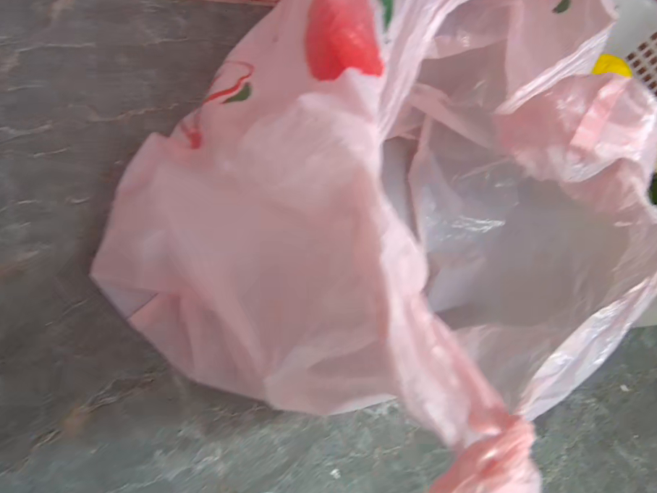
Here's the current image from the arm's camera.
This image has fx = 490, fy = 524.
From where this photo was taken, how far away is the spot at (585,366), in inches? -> 11.5 inches.
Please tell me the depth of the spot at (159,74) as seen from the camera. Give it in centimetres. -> 41.7 centimetres.
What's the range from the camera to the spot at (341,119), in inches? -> 6.7 inches.
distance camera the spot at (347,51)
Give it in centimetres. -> 18.1 centimetres.
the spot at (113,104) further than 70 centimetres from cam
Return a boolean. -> False
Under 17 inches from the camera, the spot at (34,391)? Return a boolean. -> True
